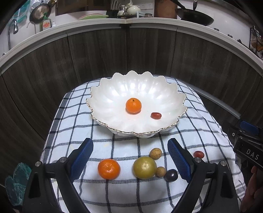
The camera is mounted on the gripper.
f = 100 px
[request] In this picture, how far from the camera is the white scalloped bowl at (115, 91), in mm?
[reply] 357 millimeters
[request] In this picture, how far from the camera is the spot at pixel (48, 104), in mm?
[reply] 426 millimeters
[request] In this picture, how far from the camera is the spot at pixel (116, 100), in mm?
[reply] 345 millimeters
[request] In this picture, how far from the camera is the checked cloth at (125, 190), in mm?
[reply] 155 millimeters
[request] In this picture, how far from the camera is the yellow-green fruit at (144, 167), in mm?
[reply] 158 millimeters
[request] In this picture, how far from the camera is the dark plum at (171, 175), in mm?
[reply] 158 millimeters
